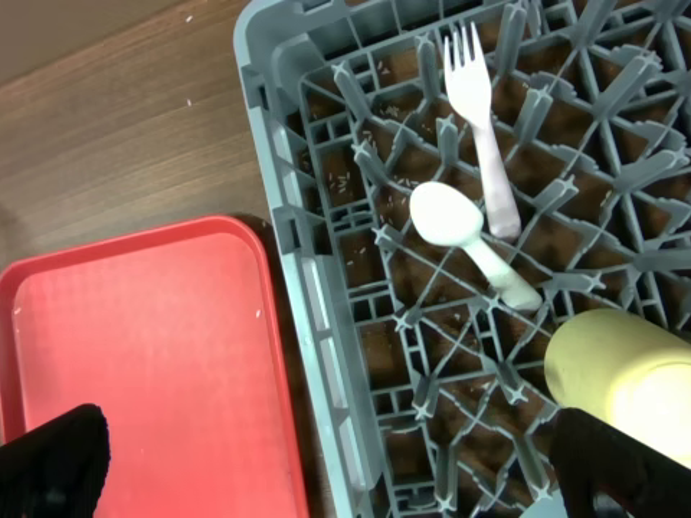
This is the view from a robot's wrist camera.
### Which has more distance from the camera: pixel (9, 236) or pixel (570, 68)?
Pixel (9, 236)

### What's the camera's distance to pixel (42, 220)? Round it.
45 centimeters

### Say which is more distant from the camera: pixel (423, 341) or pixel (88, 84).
Pixel (88, 84)

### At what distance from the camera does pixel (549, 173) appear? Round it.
34 centimeters

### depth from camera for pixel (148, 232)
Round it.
40 centimeters

